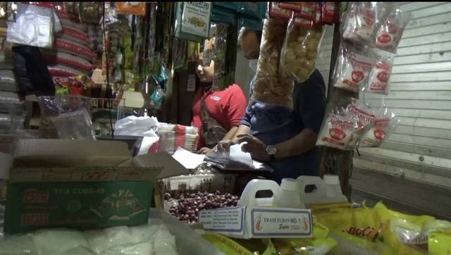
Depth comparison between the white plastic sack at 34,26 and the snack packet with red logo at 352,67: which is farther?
the white plastic sack

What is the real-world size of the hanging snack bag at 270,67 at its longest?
about 0.40 metres

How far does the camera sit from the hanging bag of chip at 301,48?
about 2.13 metres

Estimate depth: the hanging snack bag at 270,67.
about 2.40 metres

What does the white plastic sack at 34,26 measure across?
about 0.27 metres

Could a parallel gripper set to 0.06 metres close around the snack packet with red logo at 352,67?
no

